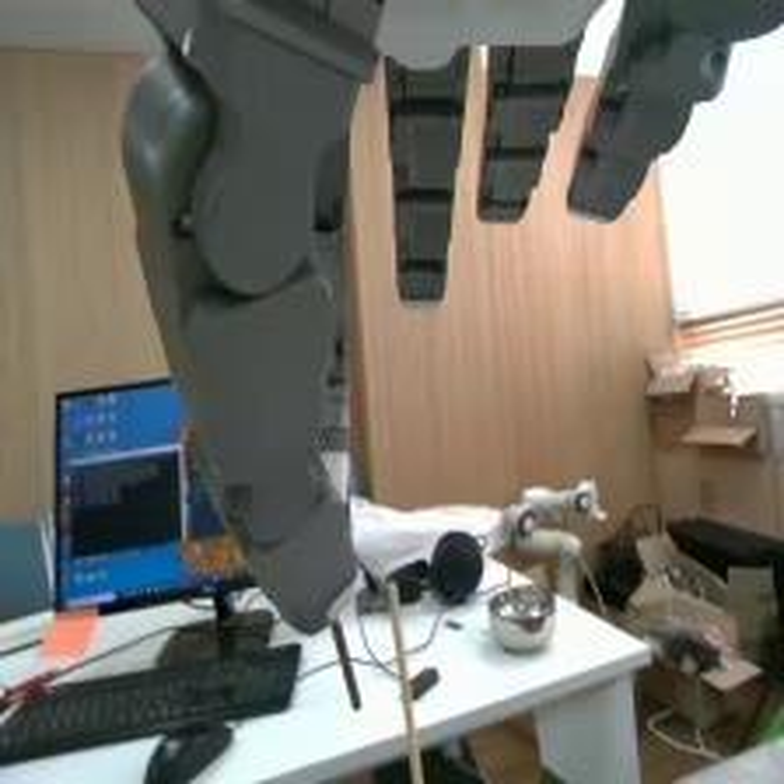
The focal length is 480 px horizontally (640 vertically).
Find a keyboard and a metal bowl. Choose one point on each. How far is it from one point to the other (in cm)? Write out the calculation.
Keyboard: pixel (68, 715), depth: about 71.6 cm
Metal bowl: pixel (519, 617), depth: about 75.0 cm
Gap in the image plane: about 69.4 cm
Depth gap = 75.0 - 71.6 = 3.4 cm
Straight-line distance = sqrt(gap in the image plane^2 + depth gap^2) = sqrt(69.4^2 + 3.4^2) = 69.5 cm
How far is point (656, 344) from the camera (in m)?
3.226
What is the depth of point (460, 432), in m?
2.707
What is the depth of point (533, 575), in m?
2.172
